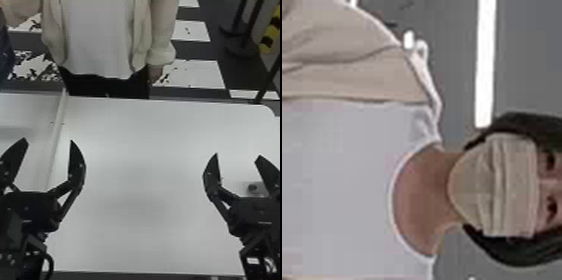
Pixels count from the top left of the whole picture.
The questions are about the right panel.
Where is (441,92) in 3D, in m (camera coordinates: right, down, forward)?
(0.148, -0.439, 5.449)

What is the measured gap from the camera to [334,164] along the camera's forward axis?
29.66 inches

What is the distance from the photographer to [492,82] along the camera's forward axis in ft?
14.144

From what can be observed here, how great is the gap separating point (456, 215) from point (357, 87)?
24.3cm

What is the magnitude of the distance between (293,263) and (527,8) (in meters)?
3.389

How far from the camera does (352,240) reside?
2.523 feet

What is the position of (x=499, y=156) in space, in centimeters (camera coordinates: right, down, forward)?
(9.6, 2.3, 78.1)

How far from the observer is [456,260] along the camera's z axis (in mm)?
4801

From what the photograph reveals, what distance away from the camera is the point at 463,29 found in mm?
4950

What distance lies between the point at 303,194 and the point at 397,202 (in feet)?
0.479

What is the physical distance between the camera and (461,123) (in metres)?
4.903

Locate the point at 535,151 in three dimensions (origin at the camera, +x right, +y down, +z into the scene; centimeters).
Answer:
(14.1, 1.6, 78.8)

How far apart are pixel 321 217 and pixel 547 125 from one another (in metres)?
0.333

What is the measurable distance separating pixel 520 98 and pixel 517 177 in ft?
10.326

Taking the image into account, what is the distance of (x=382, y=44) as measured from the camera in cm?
80.4

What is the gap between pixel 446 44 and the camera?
5417mm

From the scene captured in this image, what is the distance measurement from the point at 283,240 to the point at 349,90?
0.225 m

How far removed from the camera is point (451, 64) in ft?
17.142
